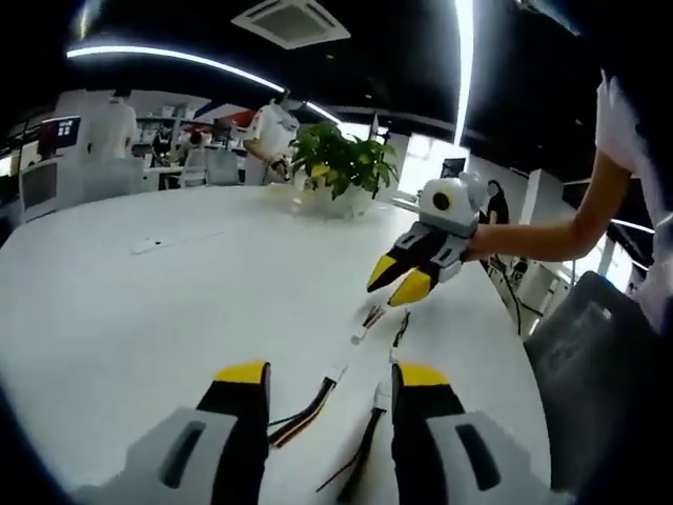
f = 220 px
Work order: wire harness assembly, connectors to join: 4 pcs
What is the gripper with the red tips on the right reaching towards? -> Its tips are yellow, not red; it's reaching towards the wires.
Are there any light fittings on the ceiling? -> Yes, there are.
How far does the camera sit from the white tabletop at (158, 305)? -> 16.8 cm
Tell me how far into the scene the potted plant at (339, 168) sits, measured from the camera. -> 61.9 cm
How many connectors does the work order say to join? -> 4 pcs
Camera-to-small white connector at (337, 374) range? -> 16.1 cm
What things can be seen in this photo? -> A white table, a leafy plant, short wires with connectors, grippers with yellow tips, chairs, people and ceiling lights.
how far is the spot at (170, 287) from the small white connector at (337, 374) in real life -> 20.0 cm
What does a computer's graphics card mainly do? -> It processes and renders the images that are shown on the screen.
